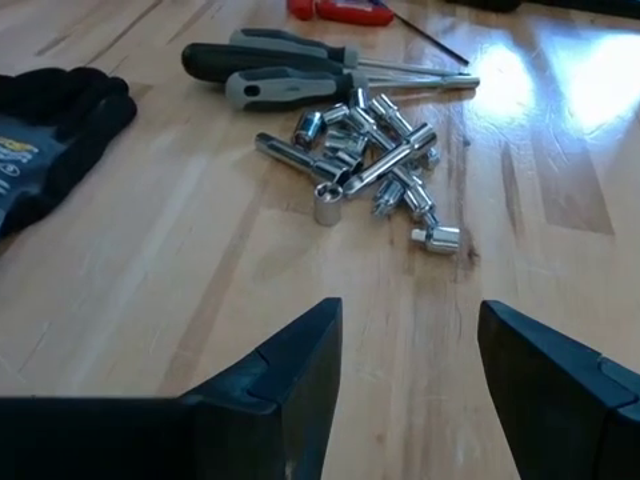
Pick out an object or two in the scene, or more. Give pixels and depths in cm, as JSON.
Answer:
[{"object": "sockets", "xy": [368, 140], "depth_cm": 28.7}]

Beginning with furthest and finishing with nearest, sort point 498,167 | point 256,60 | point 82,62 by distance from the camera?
point 82,62
point 256,60
point 498,167

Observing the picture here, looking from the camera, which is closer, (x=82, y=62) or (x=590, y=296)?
(x=590, y=296)

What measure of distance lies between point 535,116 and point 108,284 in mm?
322

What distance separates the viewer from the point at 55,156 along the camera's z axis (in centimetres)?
26.5

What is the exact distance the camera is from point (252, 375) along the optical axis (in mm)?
68

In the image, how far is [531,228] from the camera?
255 mm

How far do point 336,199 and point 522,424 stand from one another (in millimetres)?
180

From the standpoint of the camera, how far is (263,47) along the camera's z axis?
337mm

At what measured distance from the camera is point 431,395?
0.623ft

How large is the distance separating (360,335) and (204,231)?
10.7 centimetres

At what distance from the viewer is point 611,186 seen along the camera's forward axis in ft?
0.923

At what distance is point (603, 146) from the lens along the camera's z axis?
1.020 ft

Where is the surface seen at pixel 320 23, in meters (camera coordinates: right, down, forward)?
(0.001, -0.210, 0.420)

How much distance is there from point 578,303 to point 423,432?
0.115 m

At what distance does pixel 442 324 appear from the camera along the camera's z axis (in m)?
0.213

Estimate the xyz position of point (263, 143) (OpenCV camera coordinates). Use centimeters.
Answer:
(-3.6, -6.3, 28.8)

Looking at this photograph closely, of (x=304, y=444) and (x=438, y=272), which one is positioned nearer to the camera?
(x=304, y=444)
